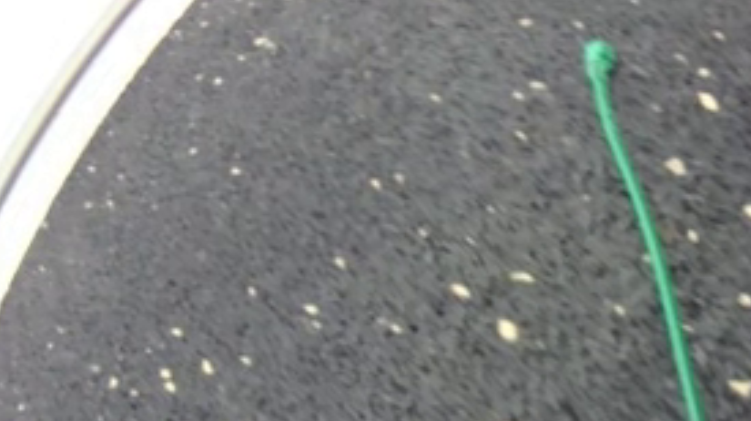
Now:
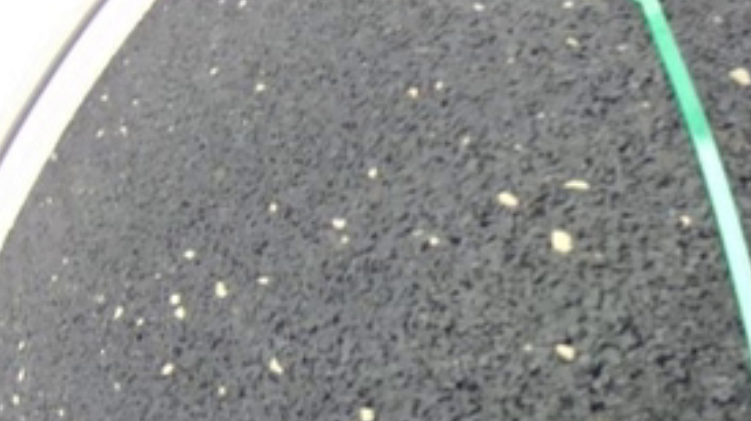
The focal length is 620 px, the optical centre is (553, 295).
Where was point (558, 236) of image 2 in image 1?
[505, 325]
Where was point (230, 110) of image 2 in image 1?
[209, 192]
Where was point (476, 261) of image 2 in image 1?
[433, 348]
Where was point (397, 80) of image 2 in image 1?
[361, 171]
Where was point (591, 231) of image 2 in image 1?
[533, 320]
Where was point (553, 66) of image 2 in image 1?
[501, 160]
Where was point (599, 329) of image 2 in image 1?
[540, 410]
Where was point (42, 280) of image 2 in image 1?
[38, 346]
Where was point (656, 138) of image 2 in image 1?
[595, 230]
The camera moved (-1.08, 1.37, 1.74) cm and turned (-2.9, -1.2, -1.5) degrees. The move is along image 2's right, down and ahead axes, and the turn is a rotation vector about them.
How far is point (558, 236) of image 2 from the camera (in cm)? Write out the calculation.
Match in image 1: (505, 325)
Lens distortion: small
Corrected for the turn = (505, 325) rotated by (2.9, 1.2, 1.5) degrees = (518, 292)
Shift in y = 292 - 236 = 56 px
Pixels from centre = 292 - 295 = -3 px
Depth = (focal length * move down - pixels from centre * move ahead) / shift = (620 * 1.37 - (-3) * 1.74) / 56 = (849.4 - (-5.22)) / 56 = 854.62 / 56 = 15.3 cm
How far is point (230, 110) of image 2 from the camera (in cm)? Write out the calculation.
Match in image 1: (209, 192)
Lens distortion: too large to triangulate
Estimated depth: about 20.8 cm
